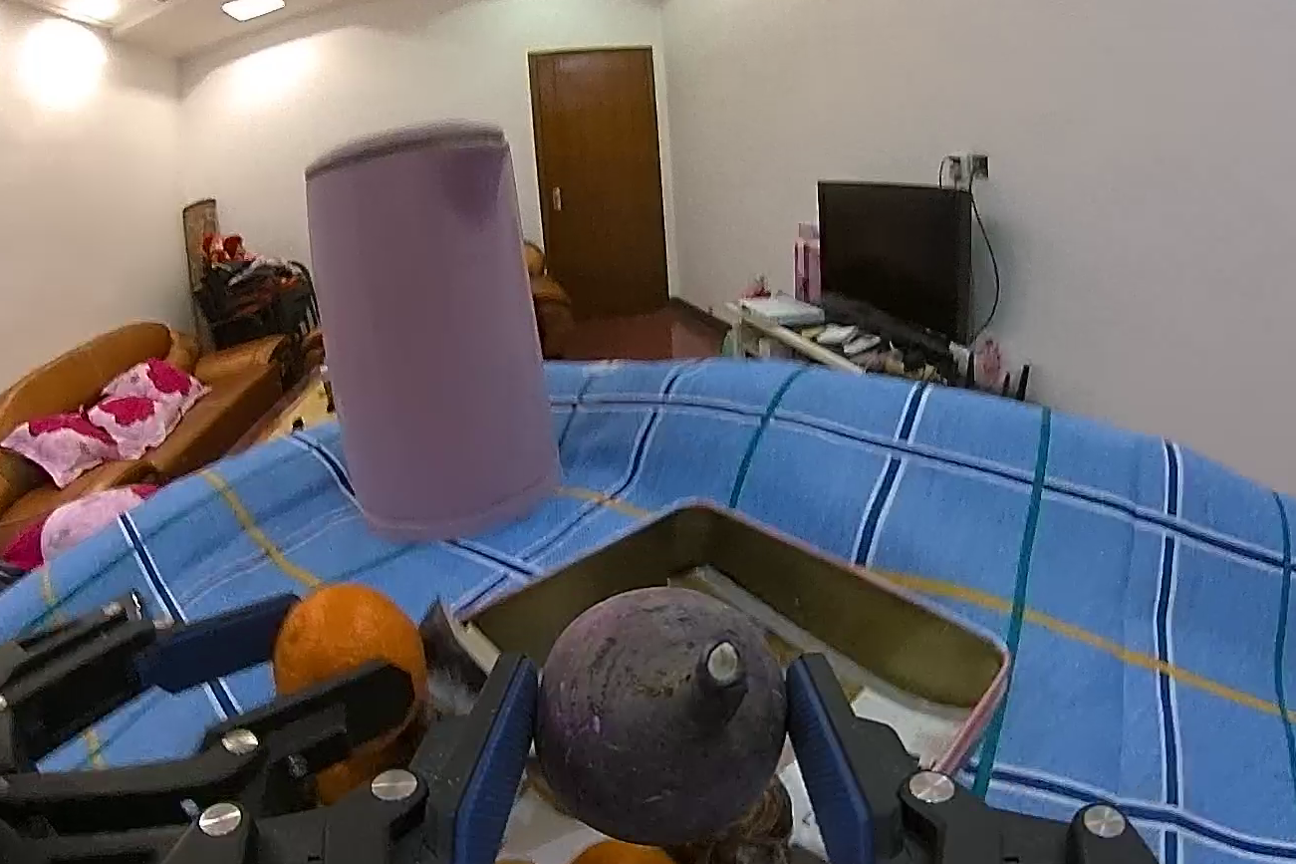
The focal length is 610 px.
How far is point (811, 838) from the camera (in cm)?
16.2
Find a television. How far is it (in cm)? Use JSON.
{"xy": [897, 247], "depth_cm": 165.3}
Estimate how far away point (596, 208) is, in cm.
390.3
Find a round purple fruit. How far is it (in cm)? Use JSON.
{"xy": [663, 706], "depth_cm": 9.7}
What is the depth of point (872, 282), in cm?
183.2
